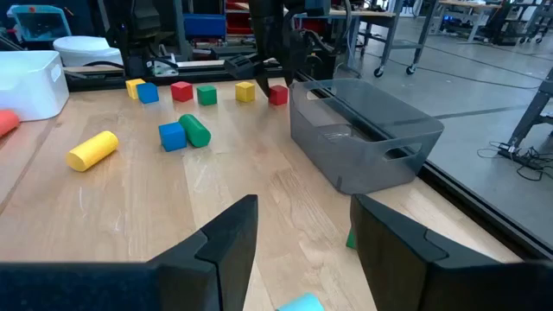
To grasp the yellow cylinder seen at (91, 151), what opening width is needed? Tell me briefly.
roughly 3.0 cm
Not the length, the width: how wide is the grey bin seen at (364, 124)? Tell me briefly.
Best guess: 20.0 cm.
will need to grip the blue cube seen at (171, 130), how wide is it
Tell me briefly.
I'd estimate 3.2 cm.
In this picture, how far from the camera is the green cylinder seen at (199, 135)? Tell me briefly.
41.0 cm or so.
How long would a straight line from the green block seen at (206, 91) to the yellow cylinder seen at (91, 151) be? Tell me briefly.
About 24.1 cm, straight-line.
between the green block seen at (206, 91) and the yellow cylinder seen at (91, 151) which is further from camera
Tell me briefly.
The green block is further away.
